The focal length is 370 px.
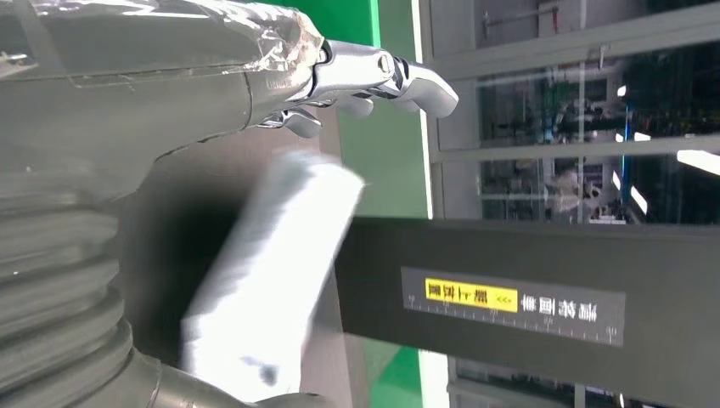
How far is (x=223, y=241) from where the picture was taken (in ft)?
0.99

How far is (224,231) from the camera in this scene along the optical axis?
0.30 metres

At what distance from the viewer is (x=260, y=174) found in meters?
0.34

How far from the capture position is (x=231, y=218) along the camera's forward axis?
1.012 ft
